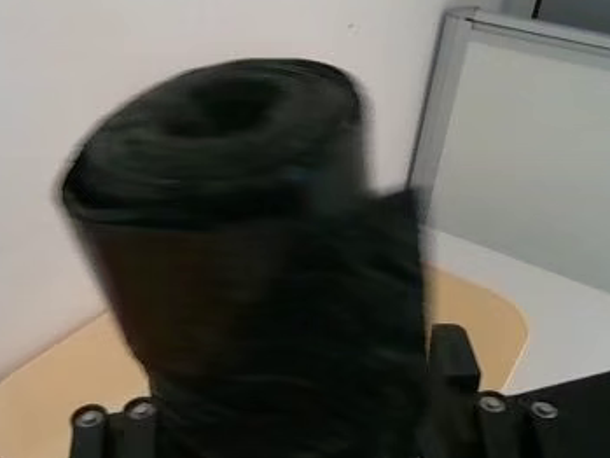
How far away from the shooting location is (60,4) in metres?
0.36

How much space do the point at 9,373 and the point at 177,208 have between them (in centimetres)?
37.5

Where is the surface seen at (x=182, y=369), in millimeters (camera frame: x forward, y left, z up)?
(109, 20, -23)

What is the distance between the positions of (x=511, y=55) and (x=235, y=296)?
0.79 m

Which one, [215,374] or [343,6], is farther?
[343,6]

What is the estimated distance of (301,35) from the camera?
576mm

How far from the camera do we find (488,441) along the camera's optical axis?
5.75 inches

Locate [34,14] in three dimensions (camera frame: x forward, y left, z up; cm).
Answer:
(34.9, 13.5, 10.6)

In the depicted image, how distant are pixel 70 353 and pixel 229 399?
0.37 m

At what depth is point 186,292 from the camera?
0.325 ft

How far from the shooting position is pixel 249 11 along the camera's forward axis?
0.50m

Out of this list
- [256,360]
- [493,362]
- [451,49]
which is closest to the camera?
[256,360]

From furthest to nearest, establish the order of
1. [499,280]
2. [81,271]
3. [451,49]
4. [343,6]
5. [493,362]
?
[451,49]
[499,280]
[343,6]
[493,362]
[81,271]

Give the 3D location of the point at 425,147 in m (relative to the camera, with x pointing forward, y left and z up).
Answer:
(0.911, -0.156, 0.104)

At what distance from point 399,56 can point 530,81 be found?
16.9cm

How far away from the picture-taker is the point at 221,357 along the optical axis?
0.343ft

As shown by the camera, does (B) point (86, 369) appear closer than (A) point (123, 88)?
No

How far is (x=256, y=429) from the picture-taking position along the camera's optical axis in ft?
0.37

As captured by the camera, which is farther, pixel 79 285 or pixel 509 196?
pixel 509 196

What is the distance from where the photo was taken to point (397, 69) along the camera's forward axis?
77.4 cm

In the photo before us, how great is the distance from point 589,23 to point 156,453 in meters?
0.97

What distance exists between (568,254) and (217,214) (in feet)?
2.84

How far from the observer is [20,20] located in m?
0.34
